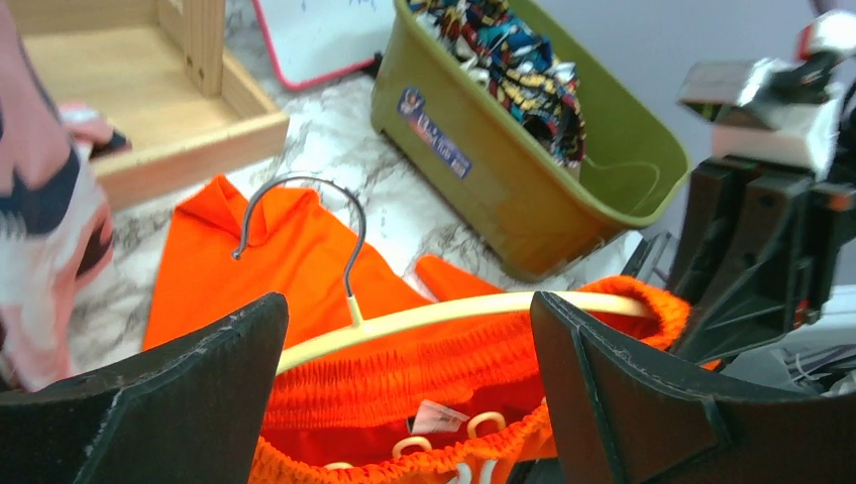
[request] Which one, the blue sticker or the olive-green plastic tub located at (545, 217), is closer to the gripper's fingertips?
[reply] the olive-green plastic tub
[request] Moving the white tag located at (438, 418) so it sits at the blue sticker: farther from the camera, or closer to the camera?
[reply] farther
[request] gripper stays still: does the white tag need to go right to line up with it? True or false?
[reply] false
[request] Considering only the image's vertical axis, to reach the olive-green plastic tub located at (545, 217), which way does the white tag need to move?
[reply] up
